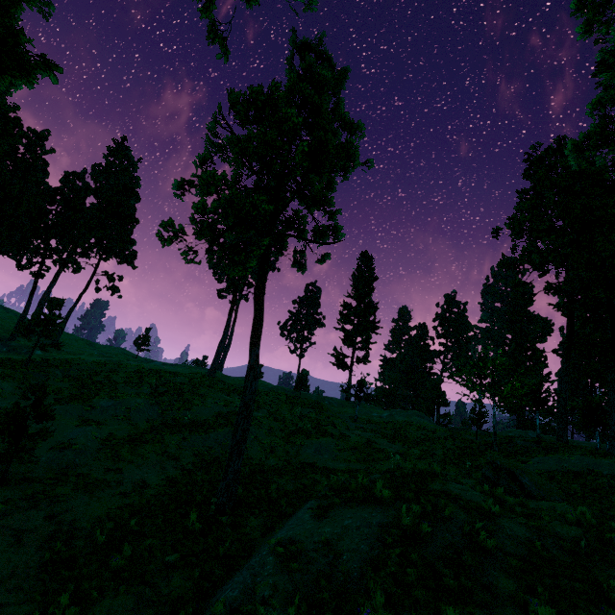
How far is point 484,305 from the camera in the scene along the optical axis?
76938mm

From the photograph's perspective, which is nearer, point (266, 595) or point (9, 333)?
point (266, 595)

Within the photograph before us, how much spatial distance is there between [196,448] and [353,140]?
62.3ft

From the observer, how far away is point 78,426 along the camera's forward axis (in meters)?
17.1

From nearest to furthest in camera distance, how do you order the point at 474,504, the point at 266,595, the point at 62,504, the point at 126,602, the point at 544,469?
1. the point at 266,595
2. the point at 126,602
3. the point at 474,504
4. the point at 62,504
5. the point at 544,469

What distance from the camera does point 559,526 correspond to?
7.96 metres

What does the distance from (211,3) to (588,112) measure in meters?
14.5

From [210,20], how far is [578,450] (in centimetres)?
3307

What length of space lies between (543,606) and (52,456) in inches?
684

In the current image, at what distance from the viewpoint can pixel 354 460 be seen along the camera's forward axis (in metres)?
18.8

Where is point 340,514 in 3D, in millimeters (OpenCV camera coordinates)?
(850, 5309, 7883)

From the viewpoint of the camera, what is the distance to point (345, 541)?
271 inches

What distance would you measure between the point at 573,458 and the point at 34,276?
180ft

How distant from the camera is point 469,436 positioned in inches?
1179

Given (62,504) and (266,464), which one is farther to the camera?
(266,464)

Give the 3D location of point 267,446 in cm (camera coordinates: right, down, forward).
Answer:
(-250, 869, 1925)

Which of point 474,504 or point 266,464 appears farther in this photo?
point 266,464

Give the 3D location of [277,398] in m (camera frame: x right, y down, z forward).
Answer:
(-3.48, 10.44, 35.34)

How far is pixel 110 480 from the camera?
41.9 ft

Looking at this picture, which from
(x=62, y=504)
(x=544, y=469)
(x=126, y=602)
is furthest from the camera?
(x=544, y=469)

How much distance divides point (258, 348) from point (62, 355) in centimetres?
3484

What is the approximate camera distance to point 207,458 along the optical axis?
57.6ft

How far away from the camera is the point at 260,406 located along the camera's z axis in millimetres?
29734
